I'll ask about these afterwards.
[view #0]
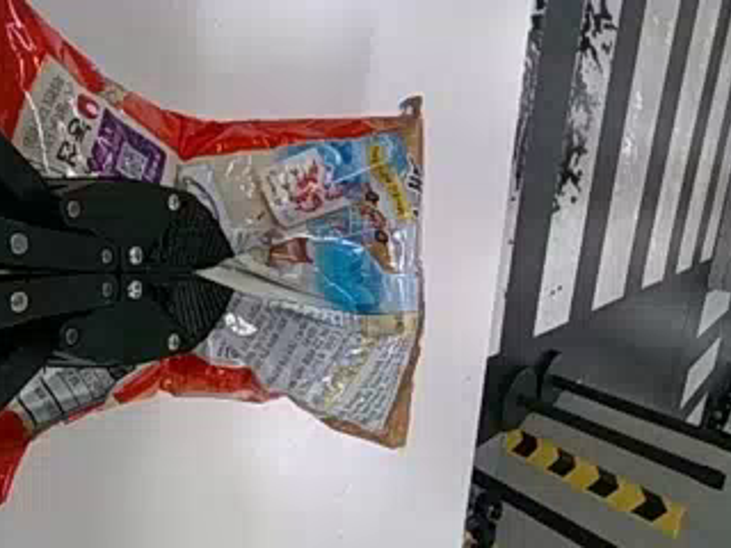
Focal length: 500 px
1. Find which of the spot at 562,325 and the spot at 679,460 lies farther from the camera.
the spot at 562,325
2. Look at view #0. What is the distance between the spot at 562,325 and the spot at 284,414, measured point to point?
100.2 inches
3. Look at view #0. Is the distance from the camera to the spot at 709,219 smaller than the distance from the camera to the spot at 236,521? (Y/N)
N
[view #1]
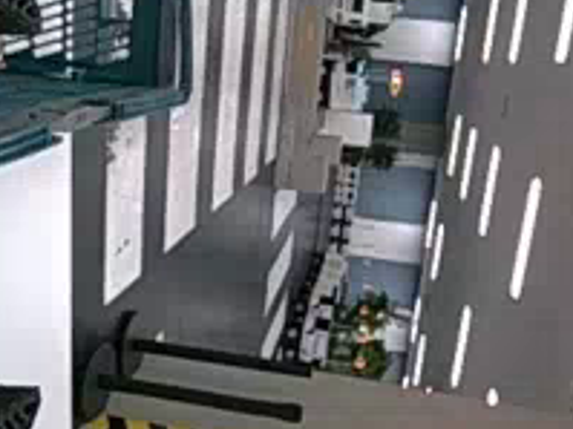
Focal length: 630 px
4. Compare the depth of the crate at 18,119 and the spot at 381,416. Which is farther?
the spot at 381,416
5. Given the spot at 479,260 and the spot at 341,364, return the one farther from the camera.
the spot at 341,364
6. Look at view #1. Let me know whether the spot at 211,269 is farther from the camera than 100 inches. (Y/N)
Y
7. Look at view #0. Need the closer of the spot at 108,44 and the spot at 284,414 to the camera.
the spot at 108,44
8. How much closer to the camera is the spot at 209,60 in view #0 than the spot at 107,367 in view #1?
92.9 inches
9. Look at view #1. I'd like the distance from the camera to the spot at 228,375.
124.1 inches
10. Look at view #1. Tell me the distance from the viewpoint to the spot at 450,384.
355.0 inches
